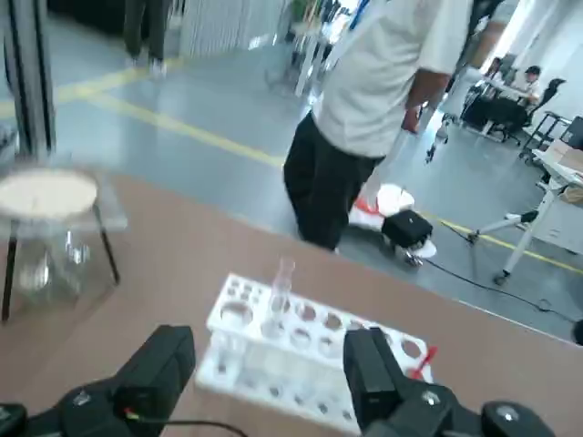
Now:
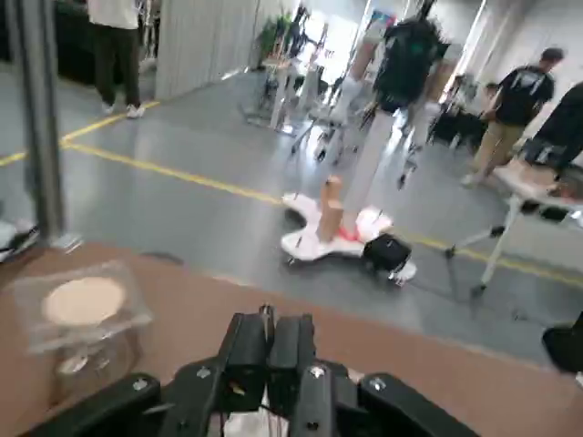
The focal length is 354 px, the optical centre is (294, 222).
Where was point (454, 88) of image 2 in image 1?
[492, 69]
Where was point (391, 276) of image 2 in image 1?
[410, 253]
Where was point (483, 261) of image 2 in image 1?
[508, 249]
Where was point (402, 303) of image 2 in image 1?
[419, 280]
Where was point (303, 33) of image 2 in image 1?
[337, 1]
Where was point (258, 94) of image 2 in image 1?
[285, 62]
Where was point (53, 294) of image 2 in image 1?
[8, 182]
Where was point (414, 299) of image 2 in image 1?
[432, 278]
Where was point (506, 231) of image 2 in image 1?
[540, 216]
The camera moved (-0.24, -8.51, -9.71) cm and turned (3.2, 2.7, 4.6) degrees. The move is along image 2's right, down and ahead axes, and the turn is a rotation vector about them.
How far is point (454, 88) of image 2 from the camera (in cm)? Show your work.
In image 1: (492, 69)
Lens distortion: small
With the camera's turn undone = (492, 69) rotated by (-3.2, -2.7, -4.6) degrees = (455, 81)
Parallax in y = 81 - 88 = -7 px, too small to triangulate
Depth ≈ 645.5 cm
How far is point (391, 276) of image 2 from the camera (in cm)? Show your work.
In image 1: (410, 253)
Lens distortion: small
With the camera's turn undone = (410, 253) rotated by (-3.2, -2.7, -4.6) degrees = (395, 264)
Parallax in y = 264 - 276 = -12 px
Pixels from centre = 264 - 222 = 42 px
Depth = (focal length · move down - pixels from centre · move ahead) / parallax = (354 · (-8.51) - 42 · (-9.71)) / (-12) = (-3012.54 - (-407.82)) / (-12) = -2604.72 / (-12) = 217.1 cm
